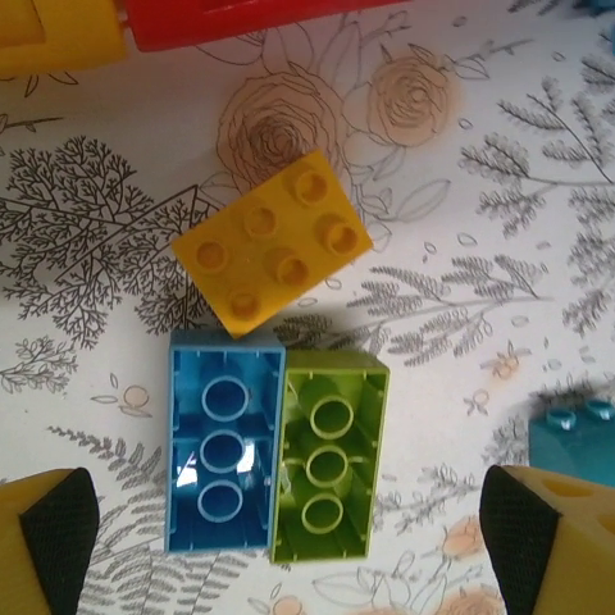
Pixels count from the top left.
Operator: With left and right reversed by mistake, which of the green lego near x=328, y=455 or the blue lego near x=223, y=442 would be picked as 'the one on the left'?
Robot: the green lego
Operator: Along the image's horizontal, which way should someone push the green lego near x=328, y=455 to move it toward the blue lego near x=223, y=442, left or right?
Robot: left
